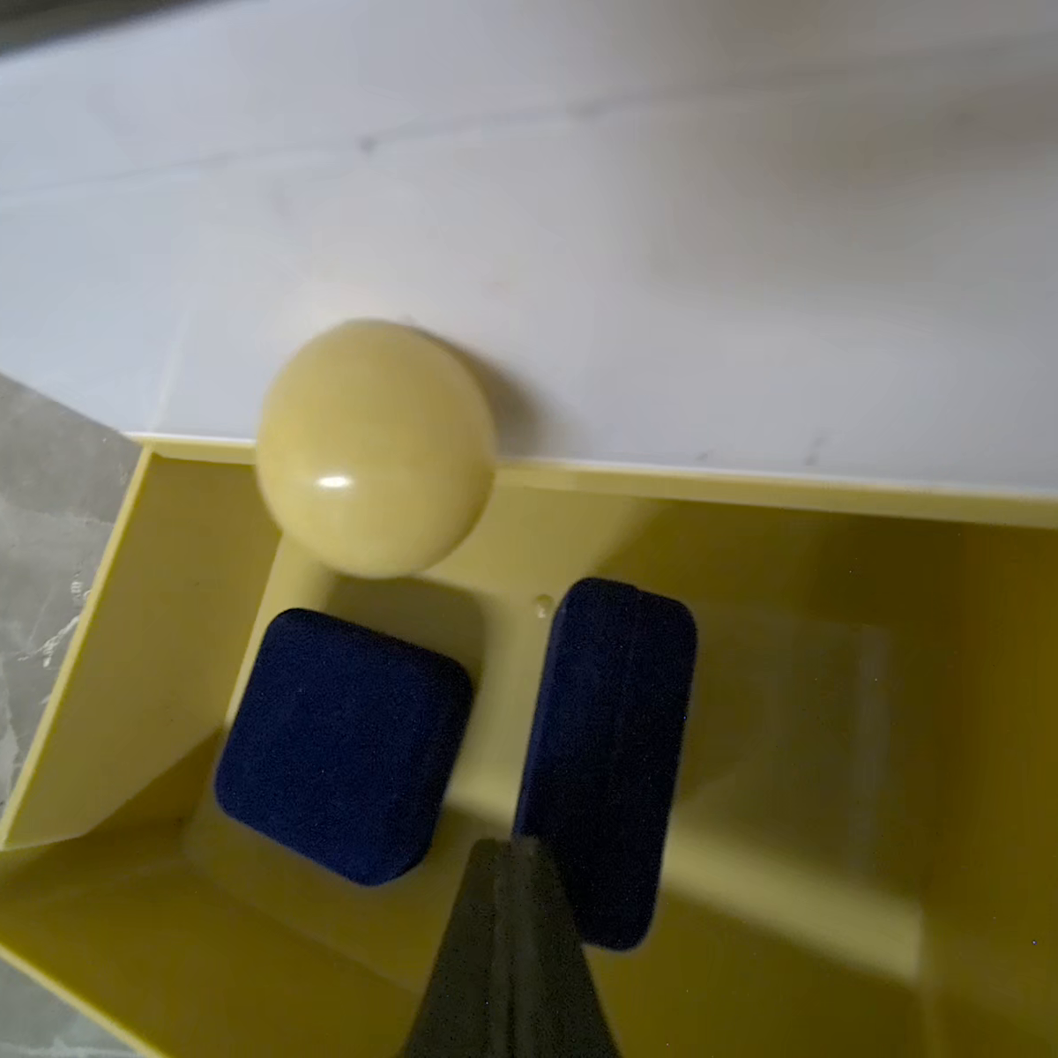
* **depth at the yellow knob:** 6 cm.
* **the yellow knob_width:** 3 cm.
